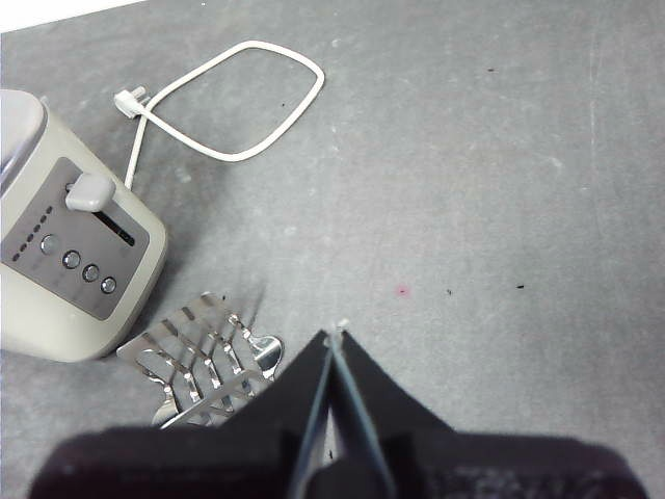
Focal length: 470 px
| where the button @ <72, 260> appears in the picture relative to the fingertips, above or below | Above. |
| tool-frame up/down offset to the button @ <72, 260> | 0.057 m down. |
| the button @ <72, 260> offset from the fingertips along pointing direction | 0.194 m. |
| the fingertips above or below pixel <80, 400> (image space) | Above. |
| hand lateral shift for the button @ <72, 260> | 0.190 m left. |
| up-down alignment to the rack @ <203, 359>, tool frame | 0.151 m down. |
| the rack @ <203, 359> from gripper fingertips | 0.282 m. |
